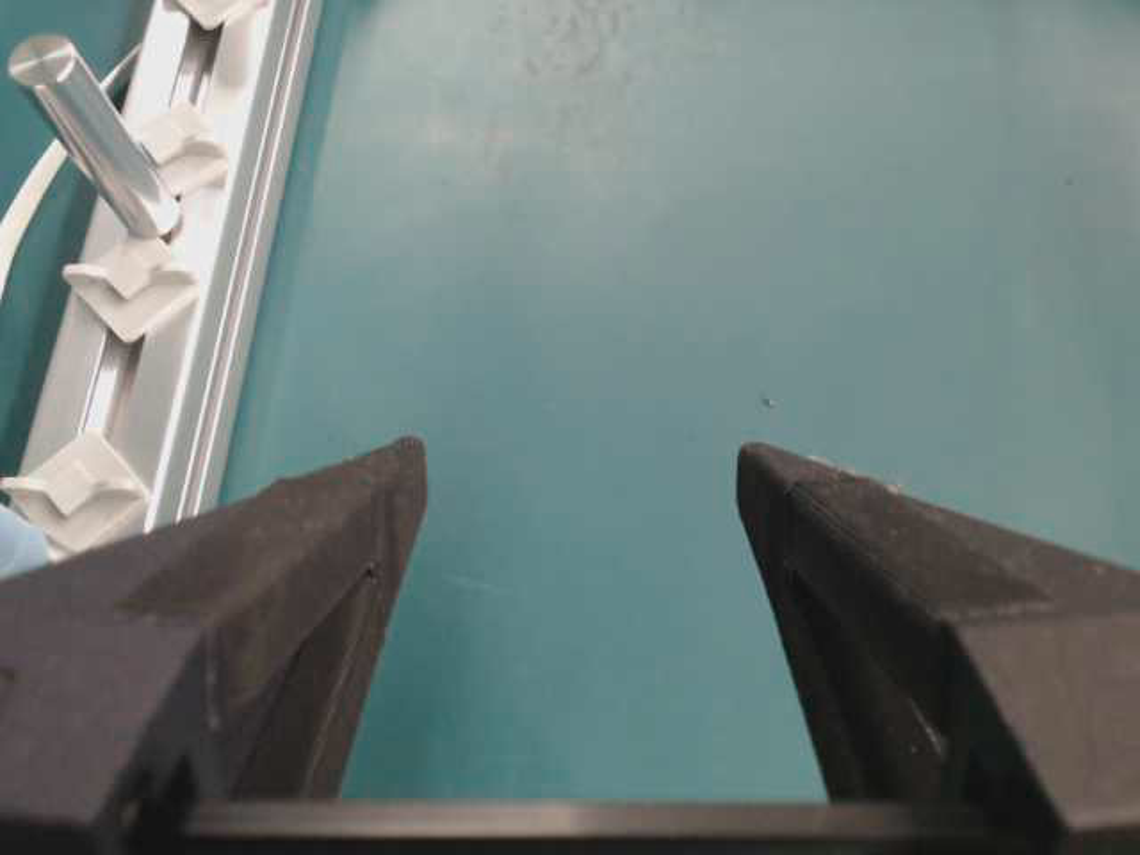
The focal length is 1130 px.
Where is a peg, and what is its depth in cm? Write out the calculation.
Location: (88, 127)
Opposite edges: (70, 157), (121, 119)
Apparent size = sqrt((121 - 70)^2 + (157 - 119)^2) = 64 px
Actual size: about 1.2 cm
Depth = focal length * actual size / apparent size = 1130 * 1.2 / 64 = 21.2 cm
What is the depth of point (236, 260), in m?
0.246
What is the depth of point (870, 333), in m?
0.255
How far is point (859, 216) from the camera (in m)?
0.267
